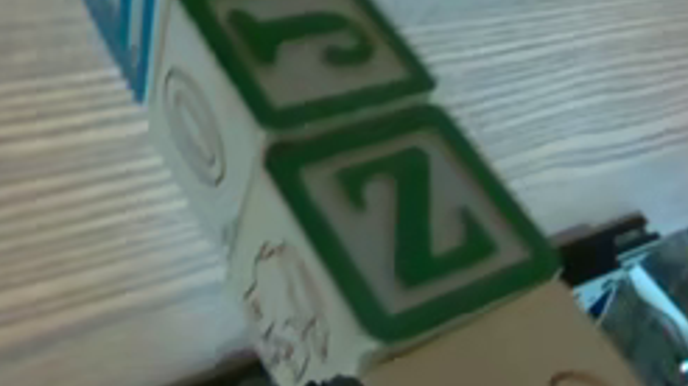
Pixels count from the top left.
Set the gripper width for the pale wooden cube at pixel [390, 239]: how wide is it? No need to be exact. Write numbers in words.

four centimetres

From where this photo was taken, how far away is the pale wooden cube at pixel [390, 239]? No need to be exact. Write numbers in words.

eleven centimetres

